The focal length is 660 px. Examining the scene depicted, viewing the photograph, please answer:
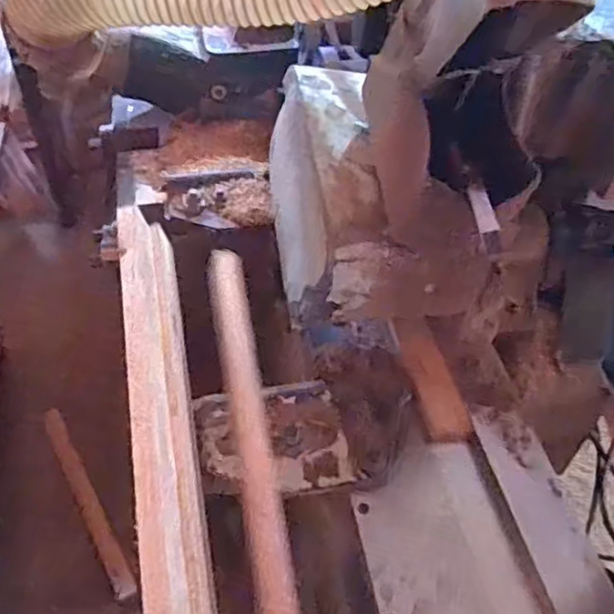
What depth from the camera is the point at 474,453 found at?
2.332 ft

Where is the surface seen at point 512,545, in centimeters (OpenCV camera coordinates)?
(18.9, 21.9, 65.0)

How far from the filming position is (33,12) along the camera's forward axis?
31.80 inches

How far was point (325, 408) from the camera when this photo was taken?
27.84 inches

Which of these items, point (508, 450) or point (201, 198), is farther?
point (201, 198)

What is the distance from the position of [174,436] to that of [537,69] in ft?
1.609

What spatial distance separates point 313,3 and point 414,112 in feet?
0.719

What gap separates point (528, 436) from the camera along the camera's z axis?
2.316ft

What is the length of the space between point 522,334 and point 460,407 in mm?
315

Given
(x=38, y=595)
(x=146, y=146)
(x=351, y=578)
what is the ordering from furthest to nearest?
(x=38, y=595), (x=146, y=146), (x=351, y=578)

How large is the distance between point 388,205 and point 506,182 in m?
0.114

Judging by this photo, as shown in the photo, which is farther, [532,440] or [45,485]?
[45,485]

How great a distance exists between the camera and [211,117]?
106.0 cm

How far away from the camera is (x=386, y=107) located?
2.164 ft

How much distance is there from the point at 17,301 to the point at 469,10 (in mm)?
1892

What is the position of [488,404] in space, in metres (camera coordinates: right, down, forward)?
(0.191, 0.100, 0.729)

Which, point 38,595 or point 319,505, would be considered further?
point 38,595

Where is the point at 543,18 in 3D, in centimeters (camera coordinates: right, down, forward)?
(20.2, -24.9, 56.1)

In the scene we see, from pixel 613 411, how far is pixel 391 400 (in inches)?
25.87

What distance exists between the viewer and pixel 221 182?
95.0 centimetres

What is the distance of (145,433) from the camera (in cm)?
44.3

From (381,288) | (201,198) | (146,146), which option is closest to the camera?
(381,288)

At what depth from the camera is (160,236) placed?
0.578 metres
